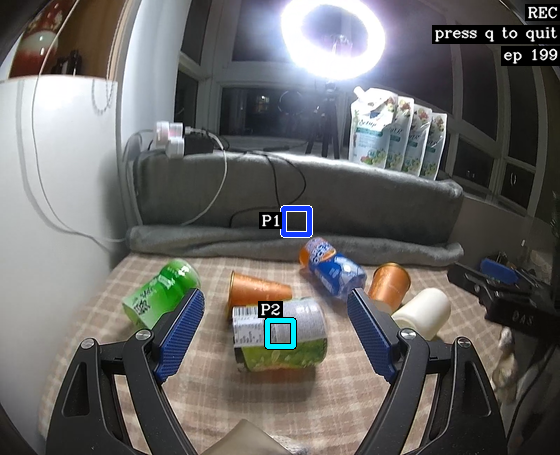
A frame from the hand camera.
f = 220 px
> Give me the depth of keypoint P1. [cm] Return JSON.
{"answer_cm": 45.1}
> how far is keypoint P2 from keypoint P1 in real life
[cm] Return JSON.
{"answer_cm": 28.5}
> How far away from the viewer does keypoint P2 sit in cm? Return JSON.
{"answer_cm": 19.7}
